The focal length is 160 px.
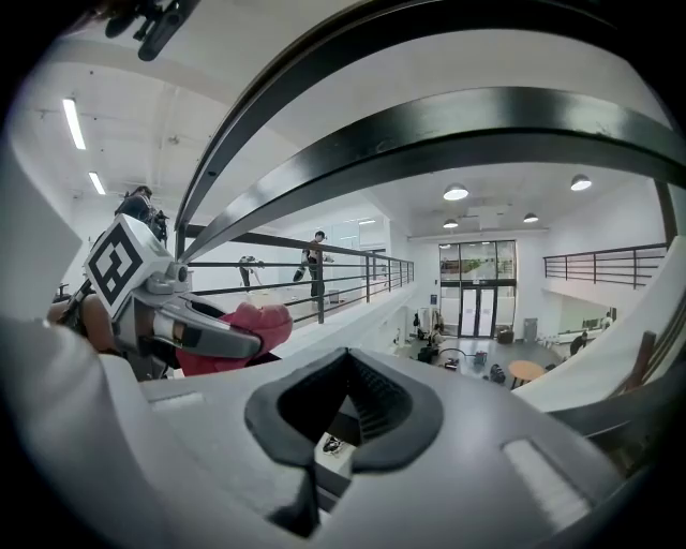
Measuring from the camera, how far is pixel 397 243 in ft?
16.549

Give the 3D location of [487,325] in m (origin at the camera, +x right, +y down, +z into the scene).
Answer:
(5.911, 2.362, 5.486)

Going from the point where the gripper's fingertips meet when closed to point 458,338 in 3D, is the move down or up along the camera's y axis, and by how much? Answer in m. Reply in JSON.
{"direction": "down", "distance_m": 2.953}

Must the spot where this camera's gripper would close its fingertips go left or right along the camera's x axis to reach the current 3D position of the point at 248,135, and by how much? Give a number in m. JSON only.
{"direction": "left", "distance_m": 0.167}

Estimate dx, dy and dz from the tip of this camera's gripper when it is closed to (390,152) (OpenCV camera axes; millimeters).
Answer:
(43, -153, 12)

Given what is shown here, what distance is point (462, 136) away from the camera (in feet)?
0.381

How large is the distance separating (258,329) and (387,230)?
15.147 feet

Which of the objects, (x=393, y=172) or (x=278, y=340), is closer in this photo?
(x=393, y=172)

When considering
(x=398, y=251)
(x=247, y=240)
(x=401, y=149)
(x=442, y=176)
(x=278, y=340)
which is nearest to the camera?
(x=401, y=149)

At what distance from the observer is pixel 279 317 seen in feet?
0.567

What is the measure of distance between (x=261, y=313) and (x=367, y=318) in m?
2.065

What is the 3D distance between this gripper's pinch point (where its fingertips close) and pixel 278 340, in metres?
0.103

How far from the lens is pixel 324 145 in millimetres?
121

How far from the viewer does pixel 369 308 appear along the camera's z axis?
2361mm

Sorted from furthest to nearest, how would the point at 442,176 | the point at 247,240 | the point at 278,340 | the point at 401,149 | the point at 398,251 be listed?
1. the point at 398,251
2. the point at 442,176
3. the point at 247,240
4. the point at 278,340
5. the point at 401,149

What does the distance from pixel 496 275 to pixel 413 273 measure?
3.621 m

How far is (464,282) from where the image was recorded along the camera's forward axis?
6014mm

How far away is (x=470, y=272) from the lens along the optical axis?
5900 millimetres

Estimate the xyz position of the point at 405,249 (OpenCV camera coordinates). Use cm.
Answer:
(223.7, -81.5, 611.9)

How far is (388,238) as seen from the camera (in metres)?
4.467

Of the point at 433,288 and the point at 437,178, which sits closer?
the point at 437,178

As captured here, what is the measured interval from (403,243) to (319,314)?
497.8 centimetres

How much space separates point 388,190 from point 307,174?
393.6 centimetres

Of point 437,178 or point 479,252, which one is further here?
point 479,252

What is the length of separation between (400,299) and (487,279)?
489.6 centimetres

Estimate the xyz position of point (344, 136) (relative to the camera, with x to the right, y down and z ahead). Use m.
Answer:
(-0.003, -0.118, 0.120)

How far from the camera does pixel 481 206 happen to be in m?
4.117
